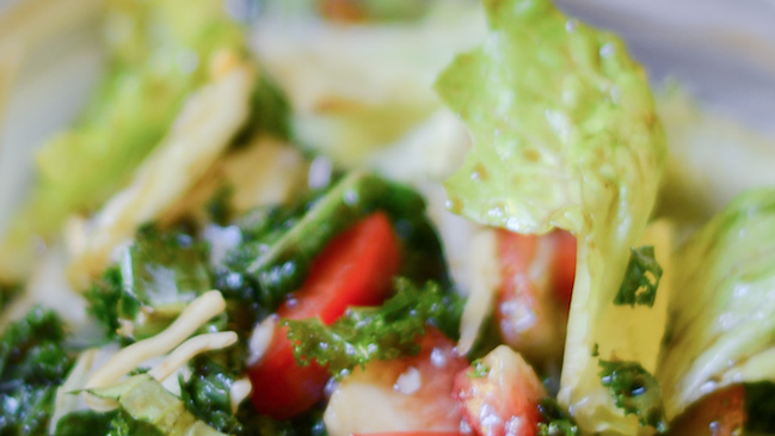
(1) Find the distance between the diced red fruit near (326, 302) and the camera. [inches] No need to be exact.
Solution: Looks like 10 in.
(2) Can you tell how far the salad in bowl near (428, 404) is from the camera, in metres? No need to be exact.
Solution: Approximately 0.25 m.
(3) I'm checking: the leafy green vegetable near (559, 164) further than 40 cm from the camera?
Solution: Nope.
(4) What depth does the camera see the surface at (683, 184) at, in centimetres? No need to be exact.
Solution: That's 28 cm.
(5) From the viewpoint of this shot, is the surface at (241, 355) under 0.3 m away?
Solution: Yep.
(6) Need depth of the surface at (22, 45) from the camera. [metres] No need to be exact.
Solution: Roughly 0.30 m.
